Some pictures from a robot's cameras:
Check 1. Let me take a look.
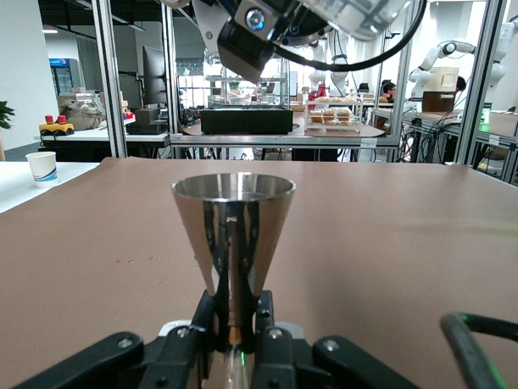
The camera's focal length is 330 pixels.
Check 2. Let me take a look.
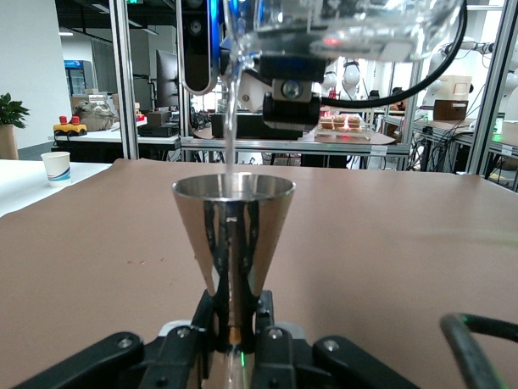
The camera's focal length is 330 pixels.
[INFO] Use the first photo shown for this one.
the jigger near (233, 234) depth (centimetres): 10.2
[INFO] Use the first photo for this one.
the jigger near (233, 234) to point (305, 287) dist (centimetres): 34.5
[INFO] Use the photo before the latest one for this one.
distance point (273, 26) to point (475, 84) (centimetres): 103.0
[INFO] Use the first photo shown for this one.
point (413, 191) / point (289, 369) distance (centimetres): 81.4
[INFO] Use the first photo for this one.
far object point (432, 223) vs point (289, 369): point (432, 223)
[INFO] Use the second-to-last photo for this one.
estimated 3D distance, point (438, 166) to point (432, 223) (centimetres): 53.4
